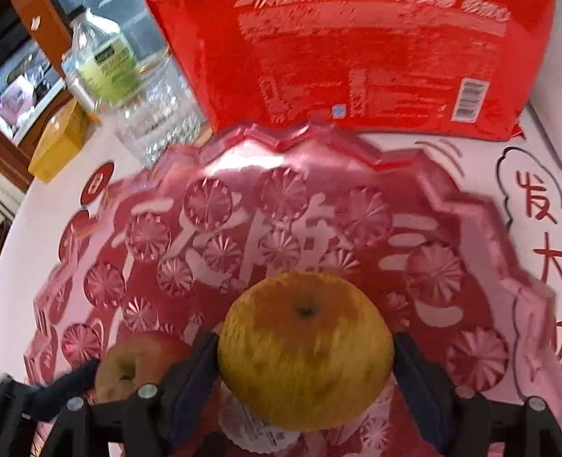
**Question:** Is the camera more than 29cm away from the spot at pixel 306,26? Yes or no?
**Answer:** No

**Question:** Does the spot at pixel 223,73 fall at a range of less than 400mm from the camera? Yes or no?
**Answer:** Yes

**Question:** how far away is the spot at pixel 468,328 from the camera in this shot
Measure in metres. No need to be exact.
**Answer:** 0.09m, roughly.

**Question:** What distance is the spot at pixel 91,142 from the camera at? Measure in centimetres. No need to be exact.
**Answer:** Looks like 34cm.

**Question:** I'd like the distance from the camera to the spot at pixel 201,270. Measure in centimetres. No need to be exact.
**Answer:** The depth is 16cm.

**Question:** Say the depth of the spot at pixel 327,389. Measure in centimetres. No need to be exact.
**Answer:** The depth is 8cm.

